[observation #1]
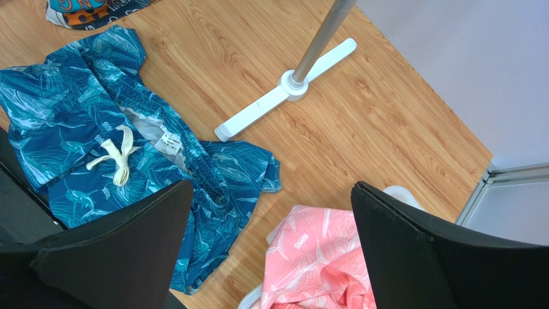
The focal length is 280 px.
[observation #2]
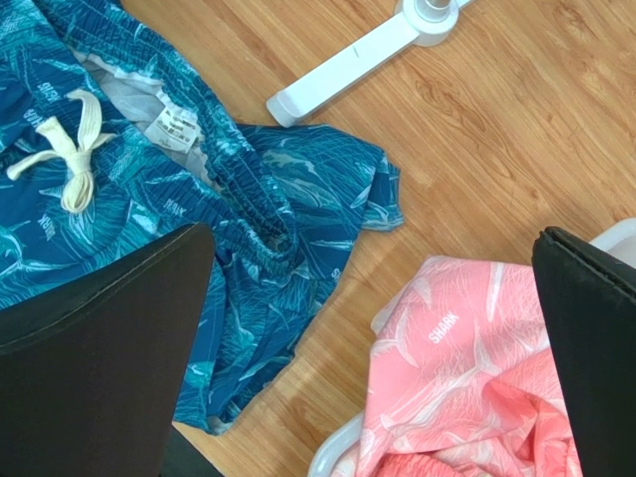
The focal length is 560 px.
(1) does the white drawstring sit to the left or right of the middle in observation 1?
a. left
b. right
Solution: a
